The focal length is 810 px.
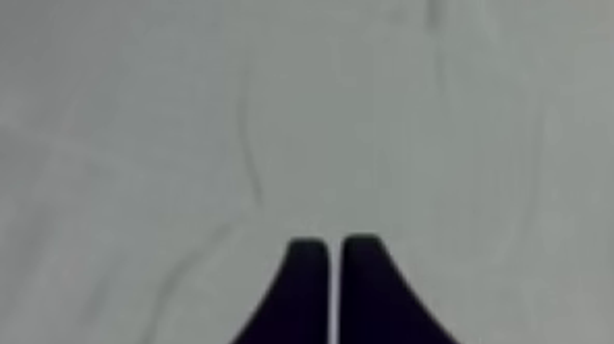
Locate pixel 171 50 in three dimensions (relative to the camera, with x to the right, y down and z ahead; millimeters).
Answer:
(-74, -66, 432)

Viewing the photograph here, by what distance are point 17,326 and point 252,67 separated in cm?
20.1

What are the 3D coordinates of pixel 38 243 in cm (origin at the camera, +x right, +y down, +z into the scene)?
(-11.6, 3.2, 33.4)

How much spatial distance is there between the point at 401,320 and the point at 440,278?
28.0 cm

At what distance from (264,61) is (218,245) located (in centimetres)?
13.3

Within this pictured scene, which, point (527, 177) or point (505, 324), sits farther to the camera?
point (527, 177)

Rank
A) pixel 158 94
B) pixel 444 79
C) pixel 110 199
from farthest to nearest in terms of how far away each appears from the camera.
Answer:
pixel 444 79 > pixel 158 94 > pixel 110 199

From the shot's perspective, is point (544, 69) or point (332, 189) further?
point (544, 69)

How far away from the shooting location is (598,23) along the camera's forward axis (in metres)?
0.578

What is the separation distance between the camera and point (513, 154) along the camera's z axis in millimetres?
448

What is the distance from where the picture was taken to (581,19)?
1.878 ft

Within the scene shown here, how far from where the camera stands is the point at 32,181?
1.159ft

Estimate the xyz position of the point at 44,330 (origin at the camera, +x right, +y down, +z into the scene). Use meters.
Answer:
(-0.106, 0.065, 0.308)

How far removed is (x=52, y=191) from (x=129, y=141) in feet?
0.160

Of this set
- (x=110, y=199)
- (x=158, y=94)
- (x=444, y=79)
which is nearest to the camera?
(x=110, y=199)

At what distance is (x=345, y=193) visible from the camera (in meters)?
0.397

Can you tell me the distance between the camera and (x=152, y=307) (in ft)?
1.072

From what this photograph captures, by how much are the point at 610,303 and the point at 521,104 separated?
0.148 metres

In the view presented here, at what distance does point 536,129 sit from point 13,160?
29.8 centimetres

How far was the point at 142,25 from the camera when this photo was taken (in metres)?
0.440

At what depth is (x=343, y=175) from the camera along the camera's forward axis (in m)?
0.406

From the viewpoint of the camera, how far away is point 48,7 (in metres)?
0.431
